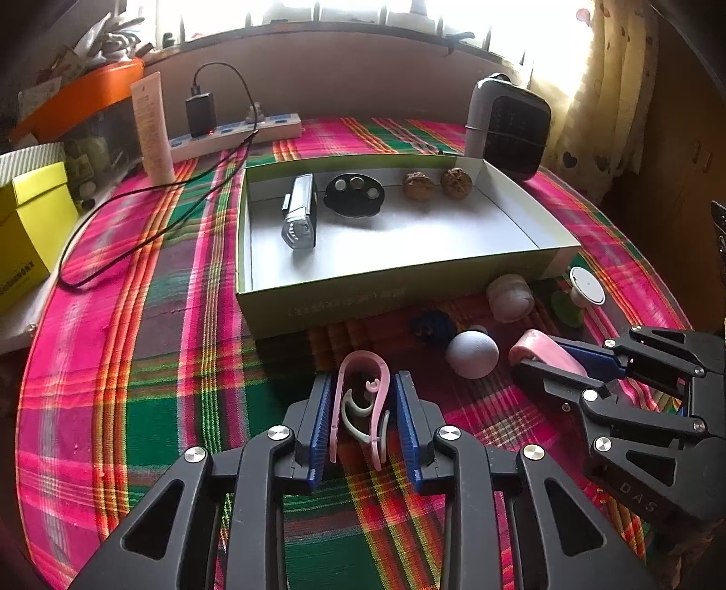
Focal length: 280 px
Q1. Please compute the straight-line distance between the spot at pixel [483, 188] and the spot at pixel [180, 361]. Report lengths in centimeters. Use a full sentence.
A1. The distance from the spot at pixel [483, 188] to the spot at pixel [180, 361] is 30.9 cm.

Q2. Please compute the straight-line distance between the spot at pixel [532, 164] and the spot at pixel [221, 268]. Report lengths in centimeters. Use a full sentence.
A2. The distance from the spot at pixel [532, 164] to the spot at pixel [221, 268] is 37.5 cm.

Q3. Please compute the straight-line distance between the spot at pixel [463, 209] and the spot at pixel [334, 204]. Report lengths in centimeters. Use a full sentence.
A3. The distance from the spot at pixel [463, 209] to the spot at pixel [334, 204] is 12.0 cm.

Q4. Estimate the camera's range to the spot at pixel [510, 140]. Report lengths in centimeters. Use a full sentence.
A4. Seen from the camera, the spot at pixel [510, 140] lies at a depth of 26.1 cm.

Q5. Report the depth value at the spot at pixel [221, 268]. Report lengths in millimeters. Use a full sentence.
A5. The spot at pixel [221, 268] appears at a camera distance of 169 mm.

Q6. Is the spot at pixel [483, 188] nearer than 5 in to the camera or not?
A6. no

